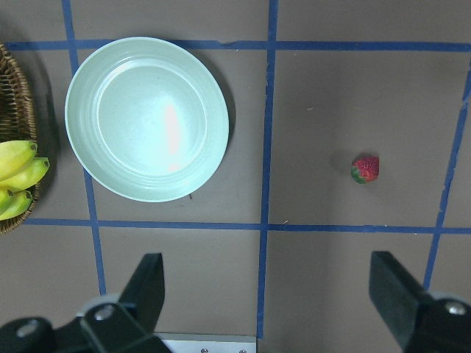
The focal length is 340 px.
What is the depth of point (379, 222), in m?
0.468
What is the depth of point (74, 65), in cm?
41.4
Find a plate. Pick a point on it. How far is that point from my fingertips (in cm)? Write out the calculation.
Where the fingertips would meet: at (266, 259), depth: about 15.9 cm
Plate: at (148, 120), depth: about 42.7 cm
Forward = object depth - fingertip depth = 42.7 - 15.9 = 26.8 cm
Right of the fingertips: about -12.7 cm
Down from the fingertips: about -10.7 cm
Total distance = sqrt(forward^2 + right^2 + down^2) = sqrt(26.8^2 + (-12.7)^2 + (-10.7)^2) = 31.5 cm
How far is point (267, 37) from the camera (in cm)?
39.7
